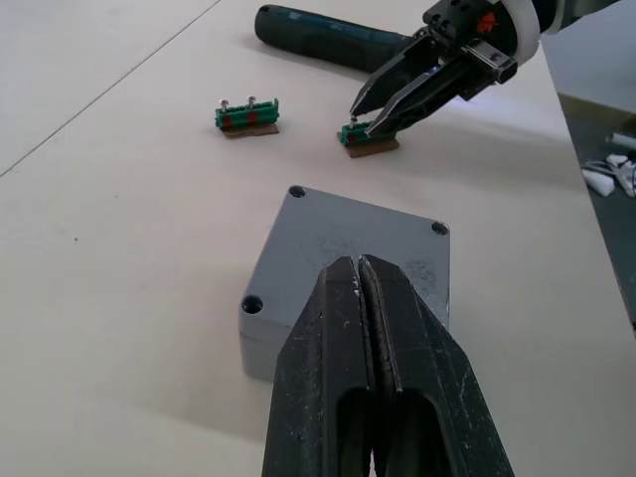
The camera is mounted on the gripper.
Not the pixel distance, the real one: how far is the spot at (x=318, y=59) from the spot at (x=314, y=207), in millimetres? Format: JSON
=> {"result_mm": 267}
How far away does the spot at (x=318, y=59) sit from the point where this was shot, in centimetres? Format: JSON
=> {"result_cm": 38.6}
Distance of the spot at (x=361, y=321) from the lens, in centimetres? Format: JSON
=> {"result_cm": 6.7}
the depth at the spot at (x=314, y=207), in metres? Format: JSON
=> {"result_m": 0.174}
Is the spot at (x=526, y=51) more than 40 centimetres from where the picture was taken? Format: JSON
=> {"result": false}
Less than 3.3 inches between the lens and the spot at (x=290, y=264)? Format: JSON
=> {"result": false}
